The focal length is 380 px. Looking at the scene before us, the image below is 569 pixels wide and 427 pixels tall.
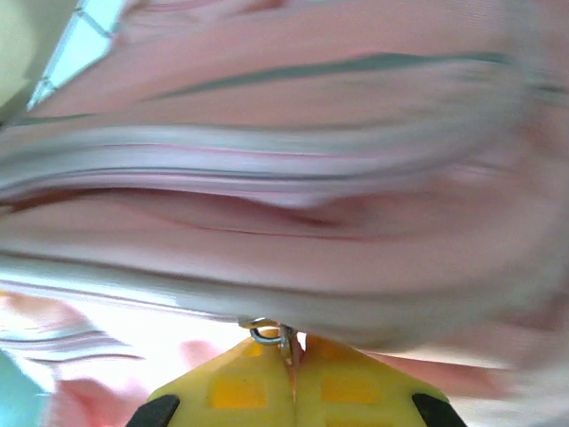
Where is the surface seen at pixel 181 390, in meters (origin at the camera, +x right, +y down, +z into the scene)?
(-0.018, 0.031, 0.065)

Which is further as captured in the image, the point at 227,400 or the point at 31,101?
the point at 31,101

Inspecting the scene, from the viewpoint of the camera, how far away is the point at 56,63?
1.561 feet

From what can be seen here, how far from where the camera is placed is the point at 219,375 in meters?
0.070

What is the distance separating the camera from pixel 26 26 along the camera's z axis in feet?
1.625

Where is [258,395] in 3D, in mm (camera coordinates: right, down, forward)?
(-4, 31, 64)

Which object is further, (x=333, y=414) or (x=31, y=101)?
(x=31, y=101)

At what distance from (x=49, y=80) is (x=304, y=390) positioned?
1.818 feet

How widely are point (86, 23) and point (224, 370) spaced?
515 mm

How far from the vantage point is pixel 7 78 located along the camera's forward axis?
0.522 m

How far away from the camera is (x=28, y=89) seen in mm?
536

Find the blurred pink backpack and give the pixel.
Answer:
(313, 222)

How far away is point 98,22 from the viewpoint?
442 millimetres

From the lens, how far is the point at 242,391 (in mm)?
66

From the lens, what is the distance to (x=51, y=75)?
1.571 ft
